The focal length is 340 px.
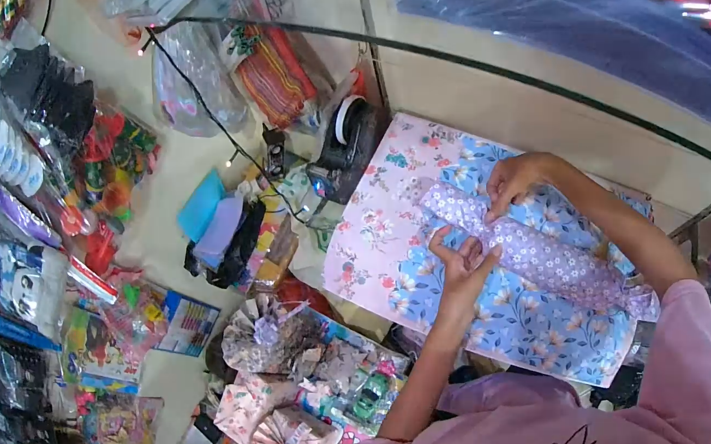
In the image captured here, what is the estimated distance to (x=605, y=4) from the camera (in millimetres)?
73

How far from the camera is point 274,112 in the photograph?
1.895ft

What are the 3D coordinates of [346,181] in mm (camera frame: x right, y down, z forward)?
(-14, -64, 539)

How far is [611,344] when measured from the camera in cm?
37.5

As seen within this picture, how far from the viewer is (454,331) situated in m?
0.383

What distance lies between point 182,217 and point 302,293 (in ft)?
1.562

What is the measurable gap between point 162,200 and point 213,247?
245mm

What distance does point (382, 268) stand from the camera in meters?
0.512

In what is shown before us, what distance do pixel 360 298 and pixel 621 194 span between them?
0.478 m

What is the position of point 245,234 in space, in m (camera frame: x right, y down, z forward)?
(-0.365, 0.045, 1.065)

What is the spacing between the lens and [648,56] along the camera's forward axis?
71 mm

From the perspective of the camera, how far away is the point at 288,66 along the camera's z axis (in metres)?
0.450

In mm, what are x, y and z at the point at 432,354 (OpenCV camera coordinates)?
(85, 164, 380)

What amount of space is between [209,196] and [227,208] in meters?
0.087

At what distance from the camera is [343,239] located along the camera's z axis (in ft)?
1.765

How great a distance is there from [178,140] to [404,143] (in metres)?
0.653

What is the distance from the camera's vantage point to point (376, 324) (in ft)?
3.427

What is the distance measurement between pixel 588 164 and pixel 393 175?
0.335m
